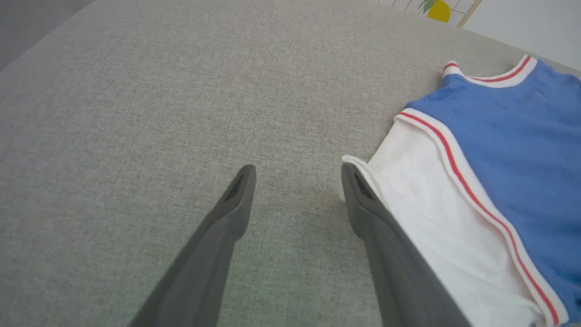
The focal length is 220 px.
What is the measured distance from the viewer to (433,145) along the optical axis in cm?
16.1

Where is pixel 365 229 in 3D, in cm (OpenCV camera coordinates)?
(2.8, 2.7, 8.2)

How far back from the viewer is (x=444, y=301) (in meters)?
0.052

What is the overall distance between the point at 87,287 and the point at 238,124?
12.0cm

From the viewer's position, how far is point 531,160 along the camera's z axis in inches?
6.66

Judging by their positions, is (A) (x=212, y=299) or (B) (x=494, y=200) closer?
(A) (x=212, y=299)

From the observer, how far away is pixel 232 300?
0.359ft

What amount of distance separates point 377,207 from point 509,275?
0.122 metres

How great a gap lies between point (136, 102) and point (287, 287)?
15.5cm

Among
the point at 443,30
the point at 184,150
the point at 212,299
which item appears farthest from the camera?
the point at 443,30

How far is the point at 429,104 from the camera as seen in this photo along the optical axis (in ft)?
0.576

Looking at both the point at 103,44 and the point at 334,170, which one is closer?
the point at 334,170

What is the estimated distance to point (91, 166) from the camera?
13.1cm

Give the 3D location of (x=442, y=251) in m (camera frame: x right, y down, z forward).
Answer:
(0.091, 0.057, 0.129)

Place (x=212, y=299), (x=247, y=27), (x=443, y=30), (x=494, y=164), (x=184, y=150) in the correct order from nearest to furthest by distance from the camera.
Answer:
(x=212, y=299) → (x=184, y=150) → (x=494, y=164) → (x=247, y=27) → (x=443, y=30)

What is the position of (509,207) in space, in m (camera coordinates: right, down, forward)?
(0.154, 0.036, 0.148)

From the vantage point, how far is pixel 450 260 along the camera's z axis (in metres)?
0.128

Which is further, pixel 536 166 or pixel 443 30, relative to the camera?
pixel 443 30

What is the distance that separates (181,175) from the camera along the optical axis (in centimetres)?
13.4

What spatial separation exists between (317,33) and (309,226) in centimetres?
18.5

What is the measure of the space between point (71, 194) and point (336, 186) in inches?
6.08

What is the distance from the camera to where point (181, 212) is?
4.89 inches

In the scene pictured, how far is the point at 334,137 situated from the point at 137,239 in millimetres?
133
